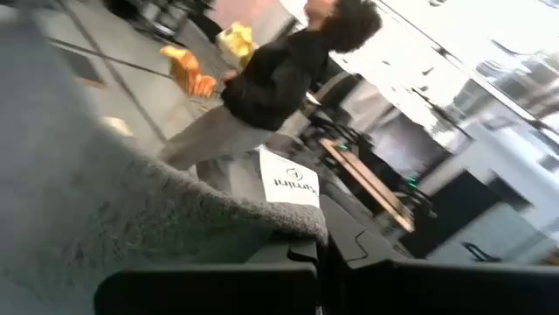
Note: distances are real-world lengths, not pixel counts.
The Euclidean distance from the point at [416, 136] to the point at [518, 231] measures 148 cm.
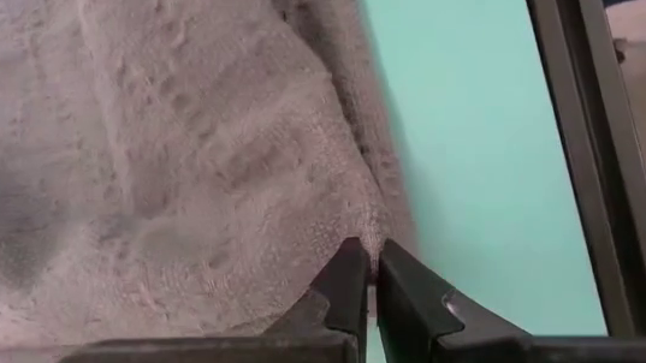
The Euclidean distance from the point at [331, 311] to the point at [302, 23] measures 12 cm.
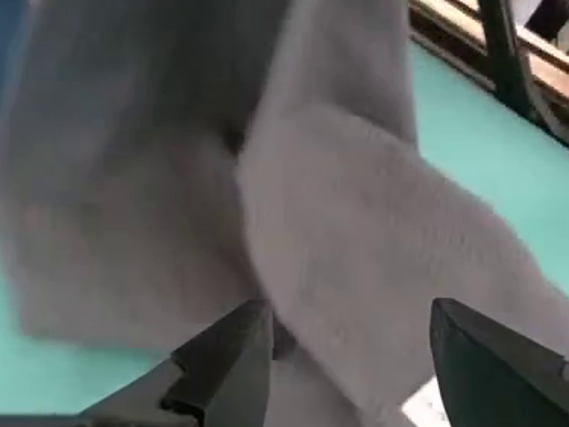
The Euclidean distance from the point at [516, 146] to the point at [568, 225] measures 8 cm.
